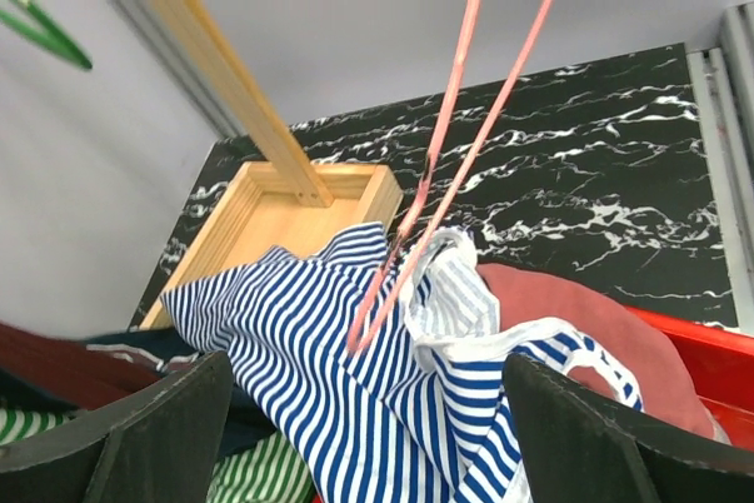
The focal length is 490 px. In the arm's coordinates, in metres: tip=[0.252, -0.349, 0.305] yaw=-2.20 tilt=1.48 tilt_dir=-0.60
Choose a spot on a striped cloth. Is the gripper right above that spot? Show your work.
Striped cloth: at (400, 428)
Spot straight below the gripper: (468, 476)
Error right in the picture ≈ -0.048 m
Error up in the picture ≈ 0.044 m
Picture right, in the arm's axes = (cos(yaw), sin(yaw)) = (cos(-2.20), sin(-2.20)) = (-0.589, -0.808)
Picture up, in the arm's axes = (-sin(yaw), cos(yaw)) = (0.808, -0.589)
Move = error right * picture right + error up * picture up = -0.048 * (-0.589, -0.808) + 0.044 * (0.808, -0.589) = (0.064, 0.013) m
New position = tip + move = (0.252, -0.349) + (0.064, 0.013) = (0.316, -0.336) m
Distance to move = sqrt(0.064^2 + 0.013^2) = 0.065 m
Lined up (within 0.02 m)? 0.065 >= 0.02, so no
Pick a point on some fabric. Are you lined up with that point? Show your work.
Fabric: at (529, 294)
Spot straight below the gripper: (468, 476)
Error right in the picture ≈ 0.046 m
Error up in the picture ≈ 0.130 m
Picture right, in the arm's axes = (cos(yaw), sin(yaw)) = (cos(-2.20), sin(-2.20)) = (-0.589, -0.808)
Picture up, in the arm's axes = (-sin(yaw), cos(yaw)) = (0.808, -0.589)
Move = error right * picture right + error up * picture up = 0.046 * (-0.589, -0.808) + 0.130 * (0.808, -0.589) = (0.078, -0.114) m
New position = tip + move = (0.252, -0.349) + (0.078, -0.114) = (0.330, -0.463) m
Distance to move = sqrt(0.078^2 + (-0.114)^2) = 0.138 m
Lined up (within 0.02 m)? 0.138 >= 0.02, so no
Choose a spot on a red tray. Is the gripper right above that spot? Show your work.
Red tray: at (732, 368)
Spot straight below the gripper: (468, 476)
Error right in the picture ≈ 0.162 m
Error up in the picture ≈ 0.081 m
Picture right, in the arm's axes = (cos(yaw), sin(yaw)) = (cos(-2.20), sin(-2.20)) = (-0.589, -0.808)
Picture up, in the arm's axes = (-sin(yaw), cos(yaw)) = (0.808, -0.589)
Move = error right * picture right + error up * picture up = 0.162 * (-0.589, -0.808) + 0.081 * (0.808, -0.589) = (-0.030, -0.179) m
New position = tip + move = (0.252, -0.349) + (-0.030, -0.179) = (0.222, -0.528) m
Distance to move = sqrt((-0.030)^2 + (-0.179)^2) = 0.181 m
Lined up (within 0.02 m)? 0.181 >= 0.02, so no
